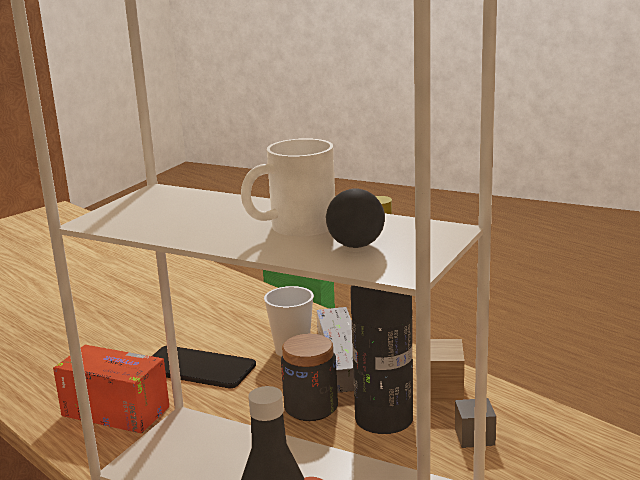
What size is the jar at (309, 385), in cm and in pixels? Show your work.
True size ≈ 11.1 cm
Edge pixels: (307, 334), (311, 420)
Size in the image = √((311 − 307)² + (420 − 334)²) = 86 px
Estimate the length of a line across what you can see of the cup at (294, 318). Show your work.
True size ≈ 6.2 cm
Edge pixels: (270, 324), (311, 315)
Size in the image = √((311 − 270)² + (324 − 315)²) = 42 px
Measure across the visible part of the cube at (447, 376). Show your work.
True size ≈ 8.4 cm
Edge pixels: (447, 339), (447, 401)
Size in the image = 401 − 339 = 62 px
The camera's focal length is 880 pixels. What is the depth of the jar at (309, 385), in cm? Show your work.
Distance from the camera = focal length × true size / size in the image = 880 × 11.1 / 86 = 113.6 cm
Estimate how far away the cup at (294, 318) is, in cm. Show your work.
Distance from the camera = focal length × true size / size in the image = 880 × 6.2 / 42 = 129.9 cm
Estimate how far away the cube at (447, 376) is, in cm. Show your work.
Distance from the camera = focal length × true size / size in the image = 880 × 8.4 / 62 = 119.2 cm
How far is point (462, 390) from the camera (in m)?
1.17
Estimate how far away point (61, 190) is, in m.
2.06
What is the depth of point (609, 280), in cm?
349.5
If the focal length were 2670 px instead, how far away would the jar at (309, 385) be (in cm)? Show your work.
Distance from the camera = focal length × true size / size in the image = 2670 × 11.1 / 86 = 344.6 cm
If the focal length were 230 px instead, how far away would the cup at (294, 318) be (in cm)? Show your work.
Distance from the camera = focal length × true size / size in the image = 230 × 6.2 / 42 = 34.0 cm
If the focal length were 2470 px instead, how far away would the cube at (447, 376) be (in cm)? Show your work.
Distance from the camera = focal length × true size / size in the image = 2470 × 8.4 / 62 = 334.6 cm
